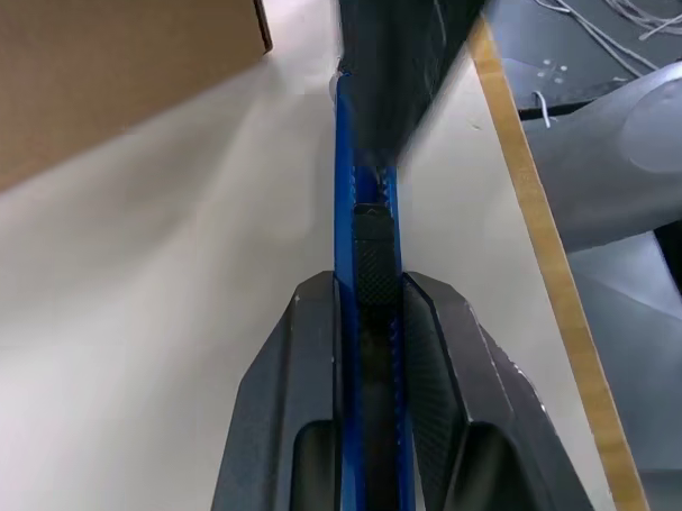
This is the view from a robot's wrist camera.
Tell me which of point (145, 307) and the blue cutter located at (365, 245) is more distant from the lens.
Point (145, 307) sits farther back.
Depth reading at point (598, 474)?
Its depth is about 3.8 inches.
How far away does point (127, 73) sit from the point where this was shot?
Approximately 4.6 inches.
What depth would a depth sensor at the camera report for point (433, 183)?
Roughly 4.9 inches.
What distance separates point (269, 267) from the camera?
About 4.6 inches.
